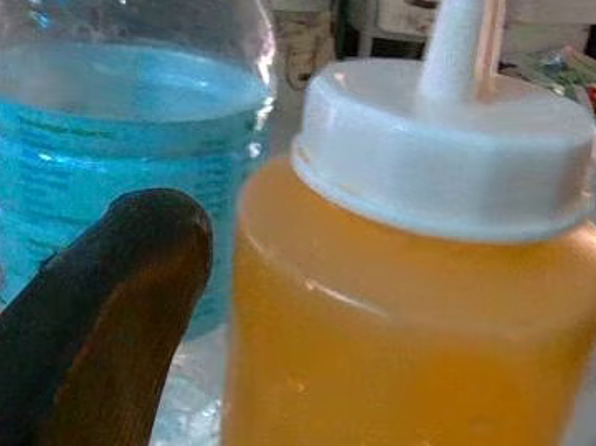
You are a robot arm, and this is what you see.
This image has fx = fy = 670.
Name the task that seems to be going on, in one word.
grasping

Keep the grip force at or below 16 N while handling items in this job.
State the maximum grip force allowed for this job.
16 N

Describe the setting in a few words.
cluttered indoor space

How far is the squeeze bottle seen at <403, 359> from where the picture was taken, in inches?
3

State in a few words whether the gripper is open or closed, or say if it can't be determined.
can't be determined

